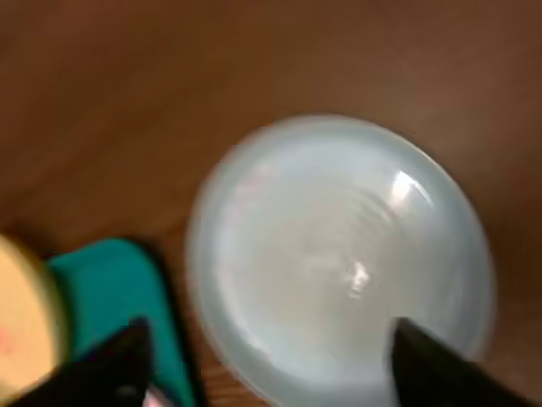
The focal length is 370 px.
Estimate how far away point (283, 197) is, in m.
0.255
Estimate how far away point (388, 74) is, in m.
0.227
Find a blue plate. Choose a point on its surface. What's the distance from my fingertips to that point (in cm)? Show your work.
Where the fingertips would meet: pixel (269, 336), depth ≈ 9.5 cm
Blue plate: pixel (341, 254), depth ≈ 24.1 cm
Ahead = object depth − fingertip depth = 24.1 − 9.5 = 14.6 cm
Right of the fingertips ≈ 4.7 cm
Down from the fingertips ≈ 0.0 cm
Distance = √(ahead² + right² + down²) = √(14.6² + 4.7² + 0.0²) = 15.3 cm
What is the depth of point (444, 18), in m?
0.213
